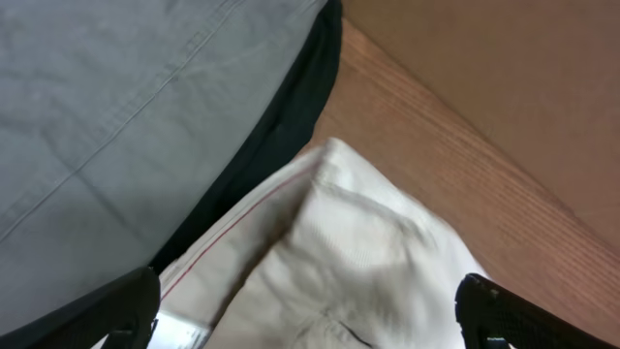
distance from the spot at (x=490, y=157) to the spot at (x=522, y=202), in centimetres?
5.7 cm
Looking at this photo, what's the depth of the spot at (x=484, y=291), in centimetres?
8.3 cm
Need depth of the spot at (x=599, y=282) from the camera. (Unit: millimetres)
328 mm
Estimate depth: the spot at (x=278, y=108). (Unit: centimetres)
24.4 cm
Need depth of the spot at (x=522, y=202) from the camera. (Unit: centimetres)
33.3 cm
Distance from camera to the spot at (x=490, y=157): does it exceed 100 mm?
yes
